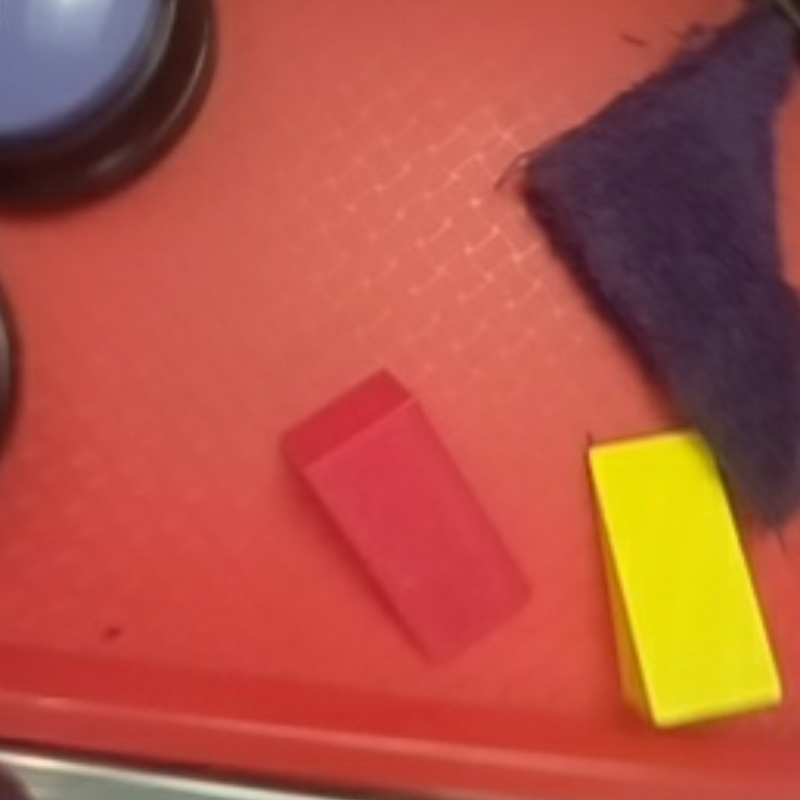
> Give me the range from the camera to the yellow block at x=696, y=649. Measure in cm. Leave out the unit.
23.4
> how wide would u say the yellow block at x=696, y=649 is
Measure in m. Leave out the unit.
0.032
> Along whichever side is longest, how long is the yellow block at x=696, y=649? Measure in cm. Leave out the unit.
6.6
